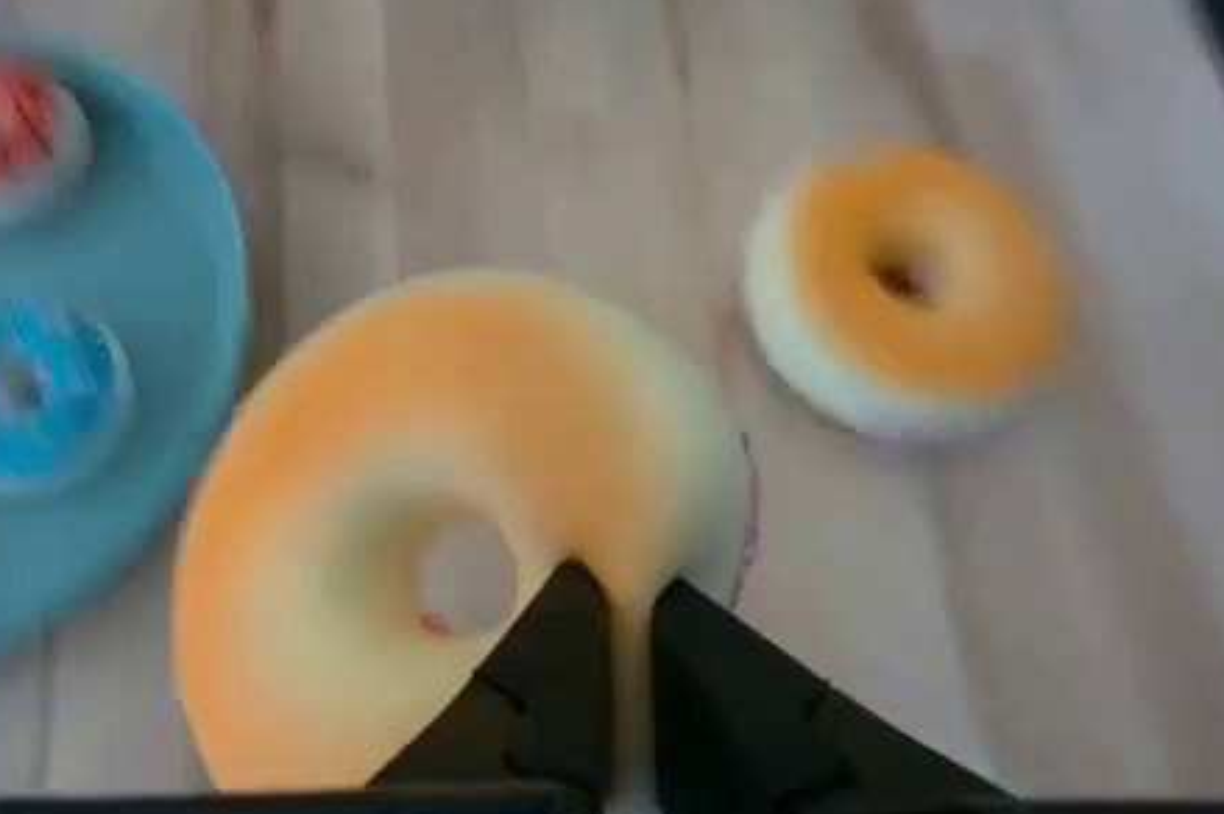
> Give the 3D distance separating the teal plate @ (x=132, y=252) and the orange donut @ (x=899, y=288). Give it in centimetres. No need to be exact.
20 cm
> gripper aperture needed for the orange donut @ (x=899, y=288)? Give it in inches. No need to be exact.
3 in
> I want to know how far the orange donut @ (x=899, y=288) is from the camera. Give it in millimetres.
230 mm
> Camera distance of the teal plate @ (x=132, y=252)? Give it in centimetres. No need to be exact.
25 cm
